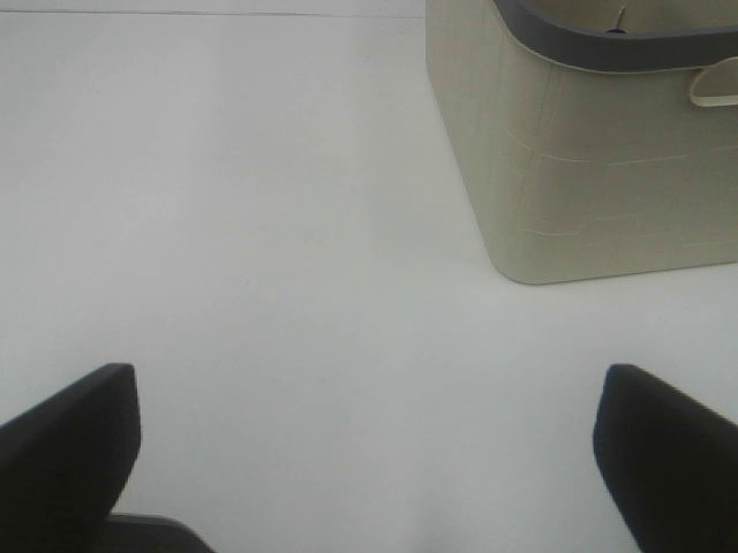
Estimate how far from the lens pixel 69,29 is.
(A) 42.6cm
(B) 67.2cm
Answer: (B)
What's the camera's distance to pixel 348,69?
(A) 61.9cm
(B) 91.6cm
(C) 41.8cm
Answer: (A)
Need to know the nearer one: pixel 31,300 or pixel 15,188.
(A) pixel 31,300
(B) pixel 15,188
Answer: (A)
How far does pixel 12,394 lie from the point of view of this shot?
(A) 17.4cm
(B) 38.2cm
Answer: (B)
Compare pixel 537,273 with pixel 225,463: which one is closer to the camera?
(A) pixel 225,463
(B) pixel 537,273
Answer: (A)
Determine the distance from pixel 348,69 to pixel 15,188.
(A) 66.6cm
(B) 131.5cm
(C) 33.7cm
(D) 17.1cm
Answer: (C)
